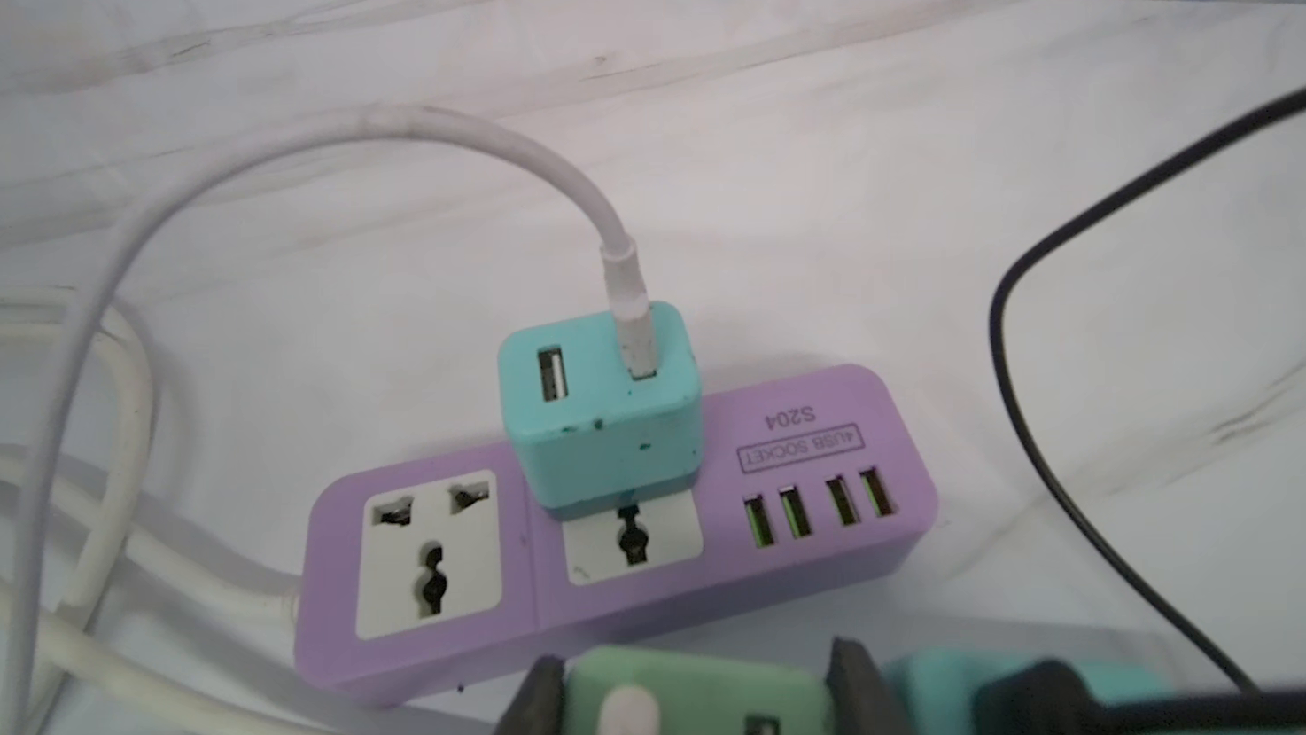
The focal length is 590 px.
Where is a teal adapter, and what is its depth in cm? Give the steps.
Location: (601, 402)
Endpoints: (507, 433), (701, 390)
Size in the image = √((701 − 507)² + (433 − 390)²) = 199 px
Physical size ≈ 3.9 cm
Distance from the camera = focal length × physical size ÷ size in the image = 590 × 3.9 ÷ 199 = 11.6 cm
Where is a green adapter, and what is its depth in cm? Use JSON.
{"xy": [710, 691], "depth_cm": 8.5}
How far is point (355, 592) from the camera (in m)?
0.14
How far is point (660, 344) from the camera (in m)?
0.12
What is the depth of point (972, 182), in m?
0.26
